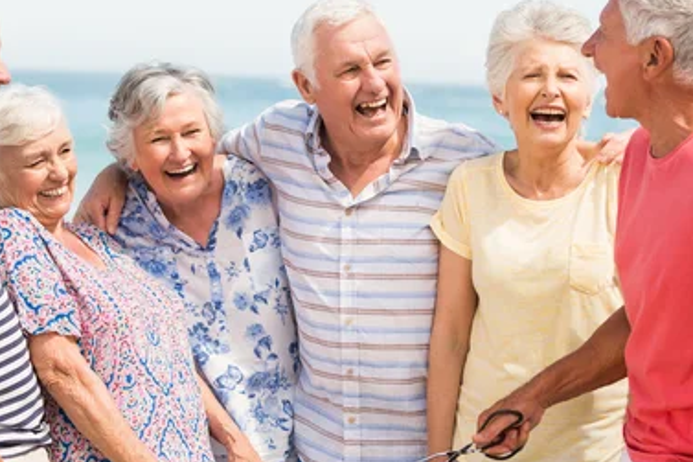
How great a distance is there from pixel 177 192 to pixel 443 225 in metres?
0.82

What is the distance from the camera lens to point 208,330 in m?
4.18

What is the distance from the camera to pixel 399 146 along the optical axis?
4.08 meters

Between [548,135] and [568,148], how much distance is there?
0.13m

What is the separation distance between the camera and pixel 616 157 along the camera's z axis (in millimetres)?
3760

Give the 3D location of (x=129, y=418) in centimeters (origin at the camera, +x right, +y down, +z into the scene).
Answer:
(-60, 52, 365)

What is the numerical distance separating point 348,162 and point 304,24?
44 centimetres

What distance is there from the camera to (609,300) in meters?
3.71

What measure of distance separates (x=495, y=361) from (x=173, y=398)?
0.93m

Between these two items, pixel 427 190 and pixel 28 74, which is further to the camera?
pixel 28 74

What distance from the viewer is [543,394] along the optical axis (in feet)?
11.8

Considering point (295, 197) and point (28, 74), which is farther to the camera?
point (28, 74)

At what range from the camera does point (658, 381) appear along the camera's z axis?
3110 mm

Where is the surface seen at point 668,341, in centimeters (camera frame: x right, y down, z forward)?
(75, 26, 305)

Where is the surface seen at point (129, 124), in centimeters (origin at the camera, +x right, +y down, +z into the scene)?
(-66, -32, 402)

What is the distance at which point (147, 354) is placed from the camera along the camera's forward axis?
3.70 m

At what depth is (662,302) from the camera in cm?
303

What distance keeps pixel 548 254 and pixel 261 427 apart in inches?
43.3

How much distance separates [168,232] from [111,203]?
0.20 metres

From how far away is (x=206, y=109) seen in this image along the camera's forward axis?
4.05 meters
